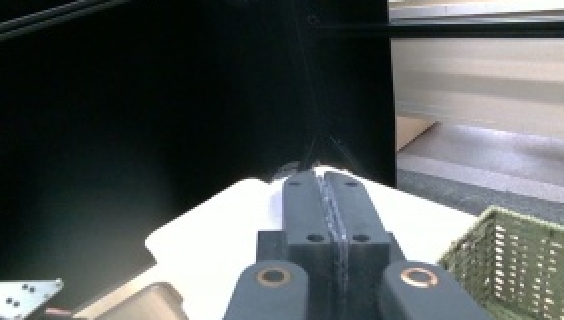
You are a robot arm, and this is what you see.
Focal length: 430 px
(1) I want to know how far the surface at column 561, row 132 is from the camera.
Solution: The surface at column 561, row 132 sits about 144.3 centimetres away.
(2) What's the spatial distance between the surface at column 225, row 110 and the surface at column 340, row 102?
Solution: They're about 44.0 centimetres apart.
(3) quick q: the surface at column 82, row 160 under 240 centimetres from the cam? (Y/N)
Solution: Y
